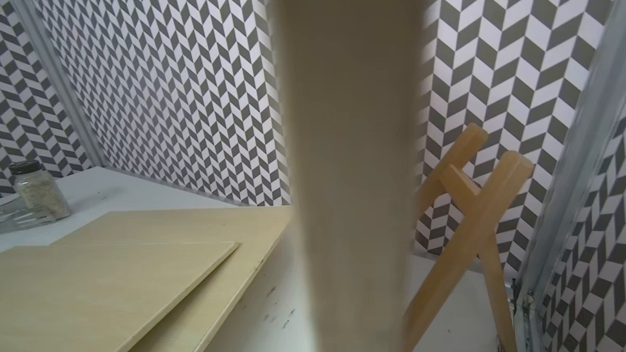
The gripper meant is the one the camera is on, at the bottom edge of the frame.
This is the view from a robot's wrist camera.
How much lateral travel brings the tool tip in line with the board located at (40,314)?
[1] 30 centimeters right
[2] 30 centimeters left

2

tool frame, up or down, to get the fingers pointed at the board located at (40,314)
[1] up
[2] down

2

